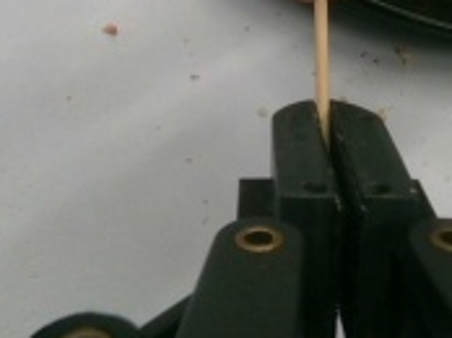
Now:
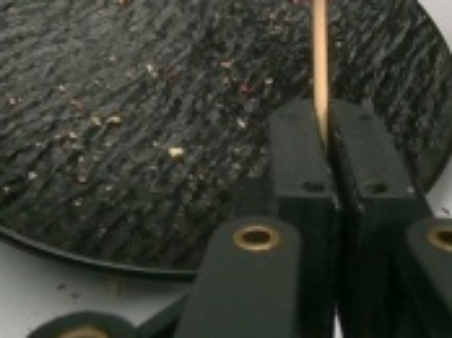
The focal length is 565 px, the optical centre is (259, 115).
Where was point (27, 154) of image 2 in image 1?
out of view
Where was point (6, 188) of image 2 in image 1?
out of view
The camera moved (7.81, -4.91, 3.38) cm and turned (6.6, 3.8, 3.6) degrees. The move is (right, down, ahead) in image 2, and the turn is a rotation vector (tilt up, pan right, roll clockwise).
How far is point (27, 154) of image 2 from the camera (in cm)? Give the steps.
Same point in image 1: out of view, so can't triangulate
Estimated depth ~ 17.2 cm
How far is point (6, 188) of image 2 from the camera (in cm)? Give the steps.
Same point in image 1: out of view, so can't triangulate
Estimated depth ~ 15.7 cm
